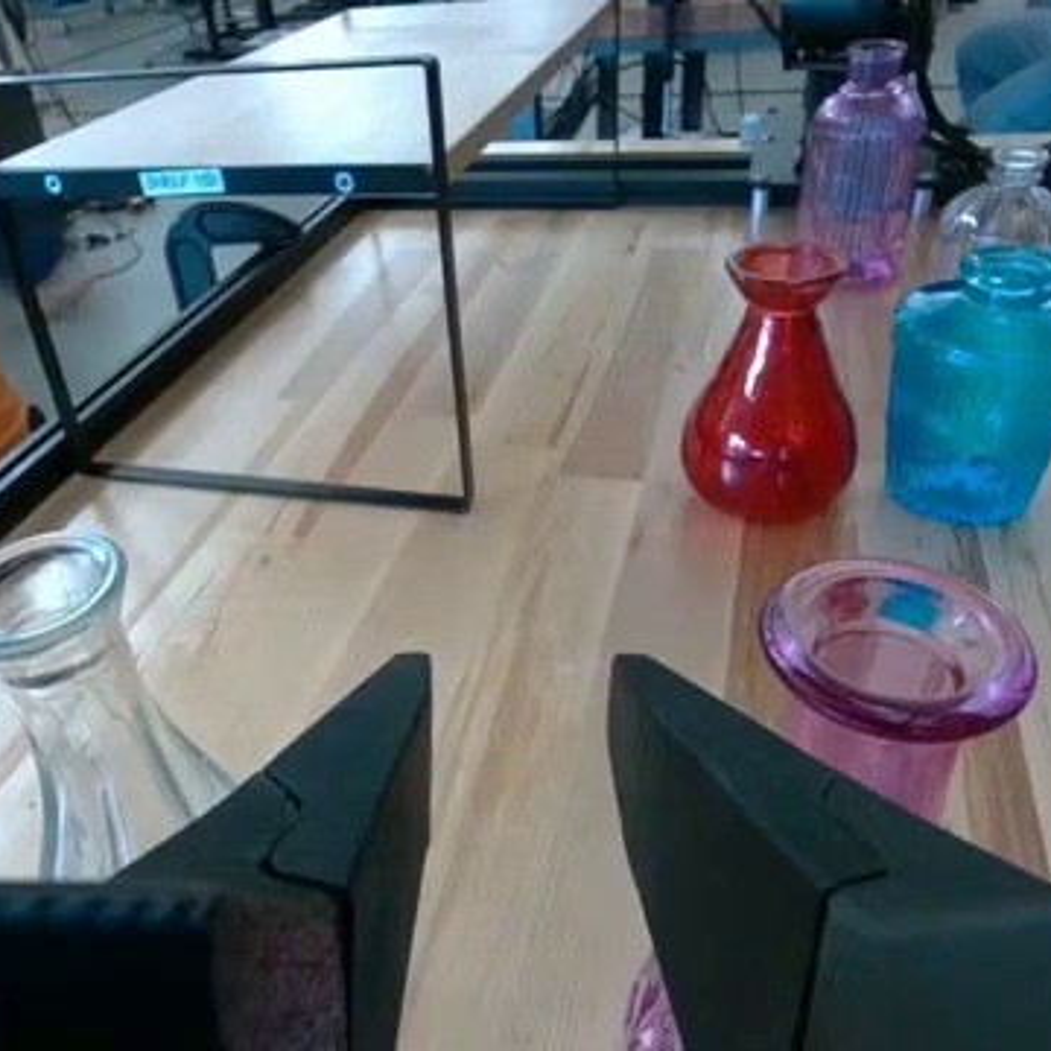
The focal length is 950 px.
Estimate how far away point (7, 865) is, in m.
0.286
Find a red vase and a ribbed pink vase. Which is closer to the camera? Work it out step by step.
Red vase: at (769, 439), depth ≈ 36.5 cm
Ribbed pink vase: at (865, 121), depth ≈ 52.1 cm
Depths: 36.5 < 52.1
Closer: red vase
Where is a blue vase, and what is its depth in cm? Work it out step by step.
Location: (1002, 337)
Opposite edges: (915, 512), (1037, 250)
Apparent span = √((1037 - 915)² + (512 - 250)²) = 289 px
Real span ≈ 10.5 cm
Depth = focal length × real span / apparent span = 950 × 10.5 / 289 = 34.5 cm
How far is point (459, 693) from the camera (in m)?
0.326
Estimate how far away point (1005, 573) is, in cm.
34.9
